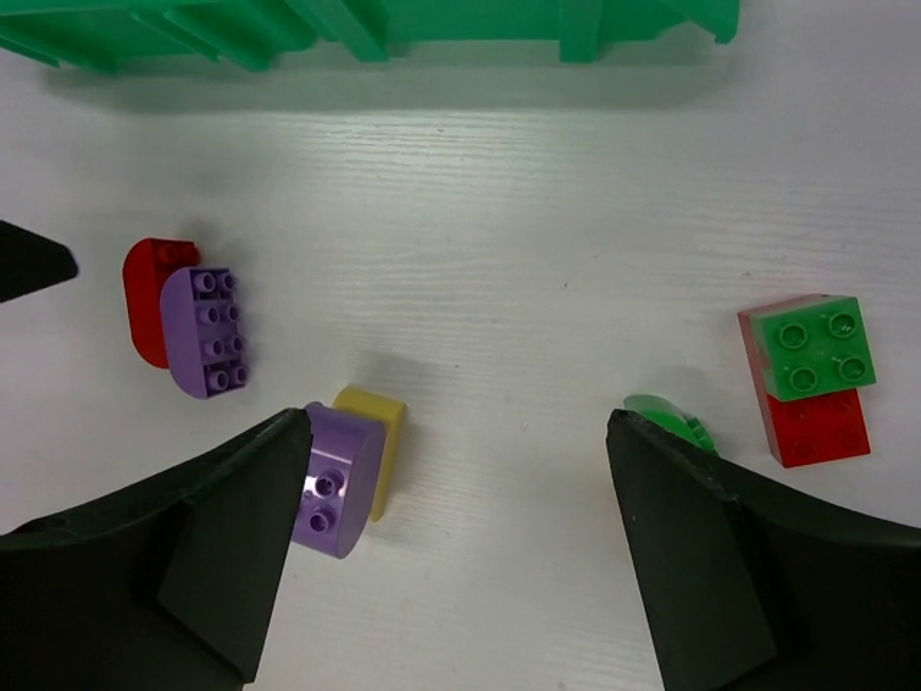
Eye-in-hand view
> In the camera's view, shifting the gripper which way, left or right, would widen the sideways gap to the purple lego at pixel <199, 313>?
Right.
> Suppose the picture is rotated 270 degrees counterclockwise. Is the purple lego at pixel <199, 313> then in the bottom or top half?
Top.
